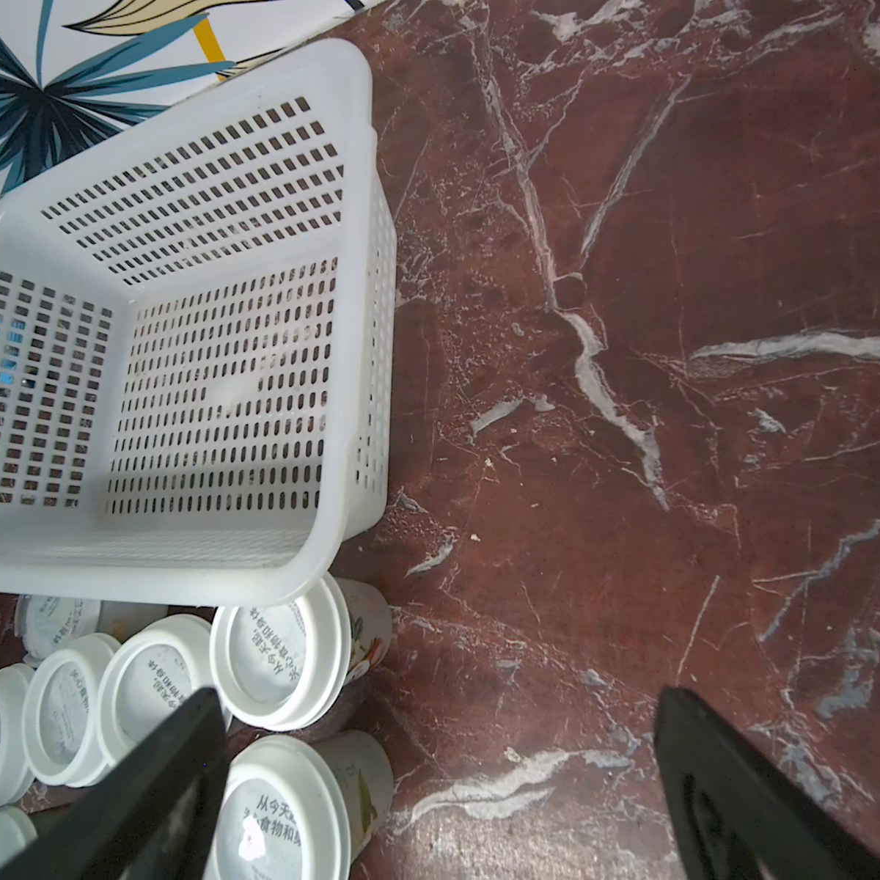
1. Please say distance from gripper finger tip until the pale perforated basket at (x=111, y=567).
(a) 4.6 in
(b) 8.6 in
b
